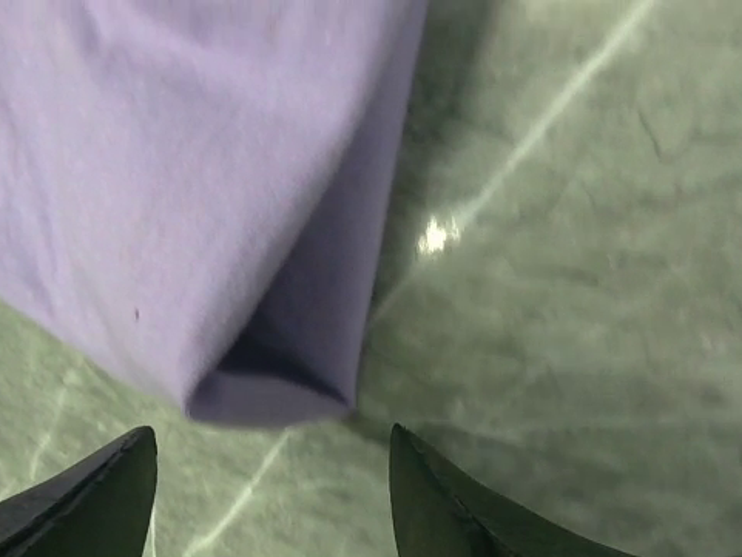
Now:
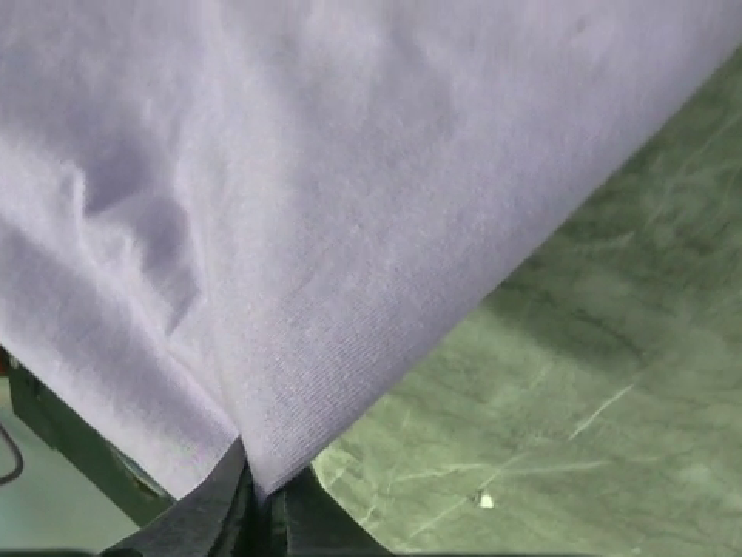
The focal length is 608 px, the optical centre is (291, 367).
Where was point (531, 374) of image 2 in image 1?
out of view
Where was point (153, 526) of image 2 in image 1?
on the gripper
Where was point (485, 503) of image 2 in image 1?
out of view
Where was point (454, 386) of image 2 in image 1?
out of view
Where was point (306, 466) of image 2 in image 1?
on the gripper
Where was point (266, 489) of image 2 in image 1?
on the gripper
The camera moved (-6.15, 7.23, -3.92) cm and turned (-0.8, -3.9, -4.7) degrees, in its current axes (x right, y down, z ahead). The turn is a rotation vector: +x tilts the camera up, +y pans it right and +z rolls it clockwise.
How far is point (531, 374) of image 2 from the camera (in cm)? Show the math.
Match in image 1: out of view, so can't triangulate
Depth ≈ 22.5 cm
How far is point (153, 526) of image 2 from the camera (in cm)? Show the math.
Match in image 1: it moves with the camera, so can't triangulate
Depth ≈ 8.7 cm
